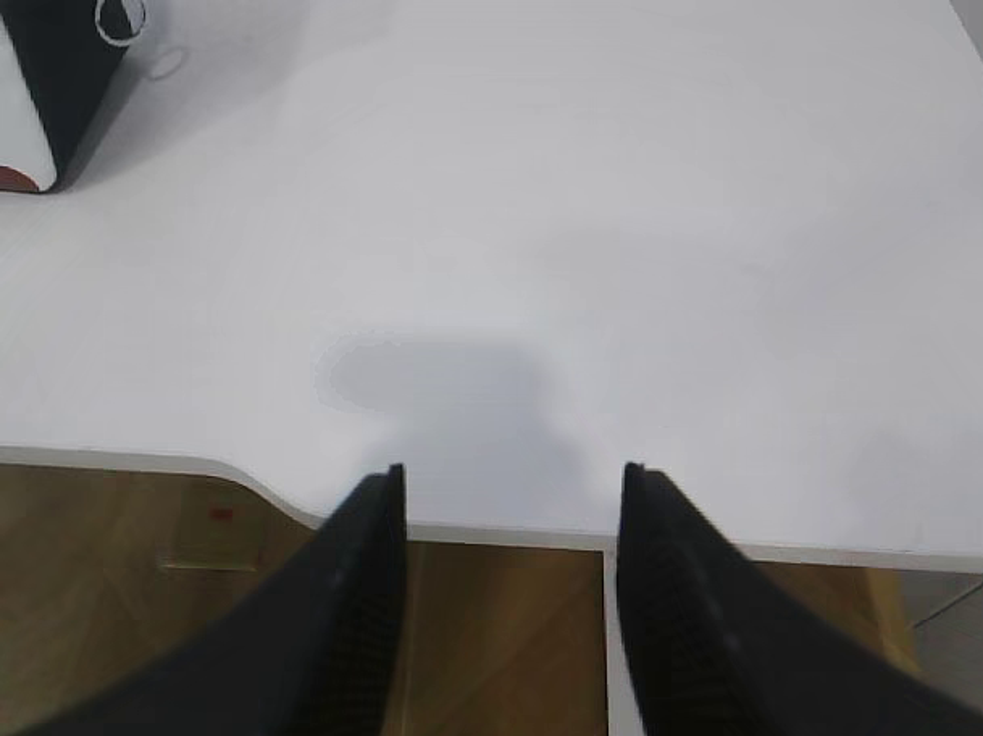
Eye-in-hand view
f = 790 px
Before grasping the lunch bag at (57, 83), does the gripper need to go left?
yep

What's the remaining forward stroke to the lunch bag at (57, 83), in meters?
0.312

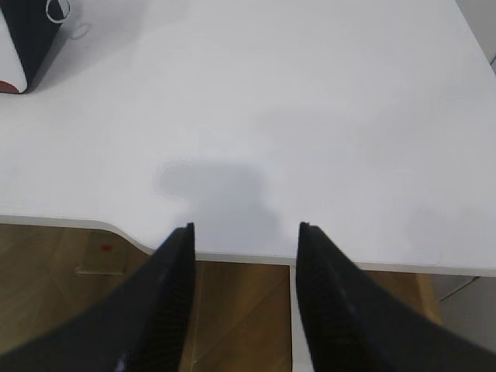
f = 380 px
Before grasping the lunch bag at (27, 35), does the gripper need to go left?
yep

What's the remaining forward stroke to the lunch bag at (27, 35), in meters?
0.311

